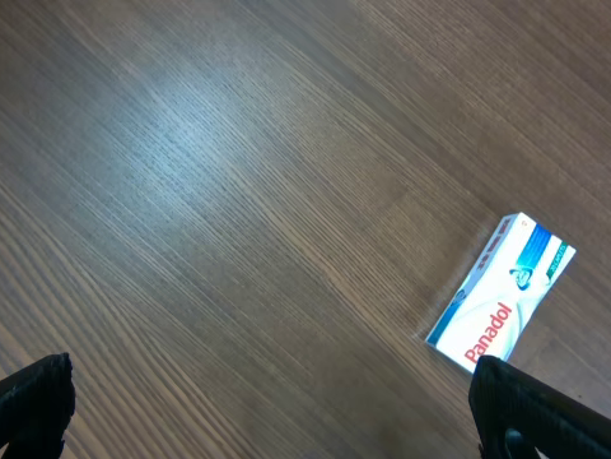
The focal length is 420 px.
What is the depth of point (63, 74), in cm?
32.5
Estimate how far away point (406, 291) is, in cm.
32.1
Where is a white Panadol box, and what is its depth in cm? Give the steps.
Location: (526, 255)
Endpoints: (458, 362), (544, 228)
Size in pixels = √((544 − 458)² + (362 − 228)²) = 159 px
Actual size ≈ 11.9 cm
Distance = focal length × actual size ÷ size in pixels = 420 × 11.9 ÷ 159 = 31.4 cm
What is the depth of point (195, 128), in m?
0.326
